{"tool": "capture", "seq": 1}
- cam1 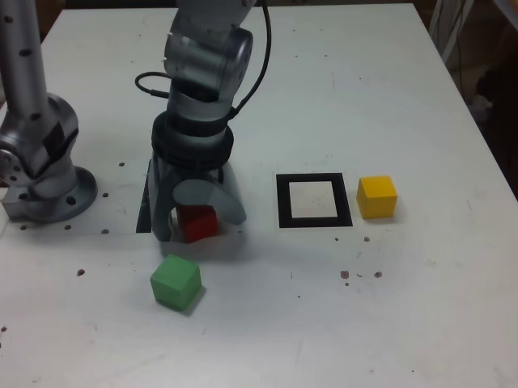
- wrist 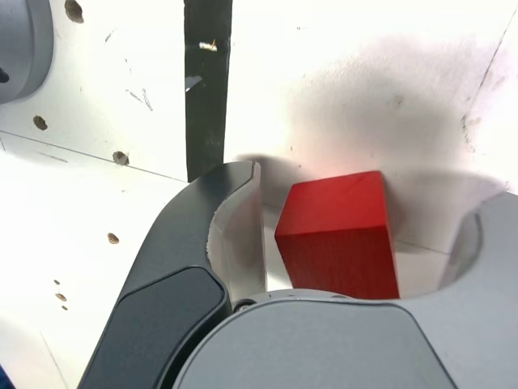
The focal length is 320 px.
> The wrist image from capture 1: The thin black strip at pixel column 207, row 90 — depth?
5.4 inches
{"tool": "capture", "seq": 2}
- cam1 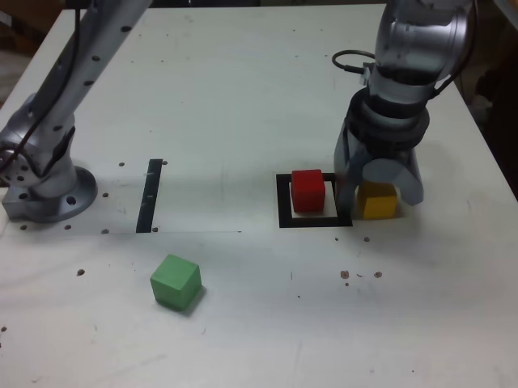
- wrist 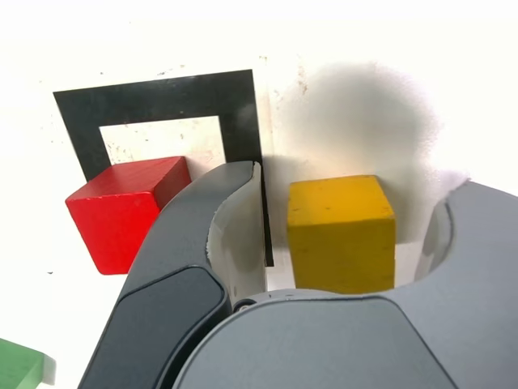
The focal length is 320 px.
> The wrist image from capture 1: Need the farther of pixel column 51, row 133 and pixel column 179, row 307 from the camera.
Pixel column 51, row 133
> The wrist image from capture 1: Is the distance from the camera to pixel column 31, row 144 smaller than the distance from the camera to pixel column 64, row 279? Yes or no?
Yes
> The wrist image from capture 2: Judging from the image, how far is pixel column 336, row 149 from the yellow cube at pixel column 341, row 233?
1.7 inches
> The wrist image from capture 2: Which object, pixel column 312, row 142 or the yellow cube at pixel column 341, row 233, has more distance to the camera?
Pixel column 312, row 142
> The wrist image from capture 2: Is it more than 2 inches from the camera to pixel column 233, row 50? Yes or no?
Yes
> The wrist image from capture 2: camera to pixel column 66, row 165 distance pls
6.6 inches
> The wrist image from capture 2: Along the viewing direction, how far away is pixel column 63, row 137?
6.3 inches
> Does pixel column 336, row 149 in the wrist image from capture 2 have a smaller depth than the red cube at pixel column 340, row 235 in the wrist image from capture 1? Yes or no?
No
